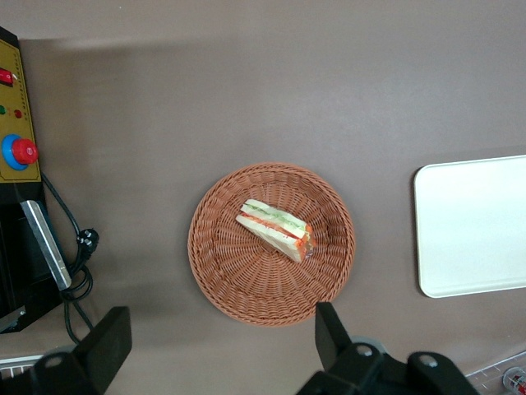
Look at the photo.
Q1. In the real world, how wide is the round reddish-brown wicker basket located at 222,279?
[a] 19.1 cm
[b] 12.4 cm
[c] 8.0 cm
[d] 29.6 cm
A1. d

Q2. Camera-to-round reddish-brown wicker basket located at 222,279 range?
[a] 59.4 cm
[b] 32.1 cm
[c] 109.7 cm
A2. a

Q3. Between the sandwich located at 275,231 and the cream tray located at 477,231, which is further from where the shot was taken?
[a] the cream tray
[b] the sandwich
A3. a

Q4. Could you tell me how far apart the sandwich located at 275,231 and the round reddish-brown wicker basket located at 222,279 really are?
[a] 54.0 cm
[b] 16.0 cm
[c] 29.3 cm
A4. b

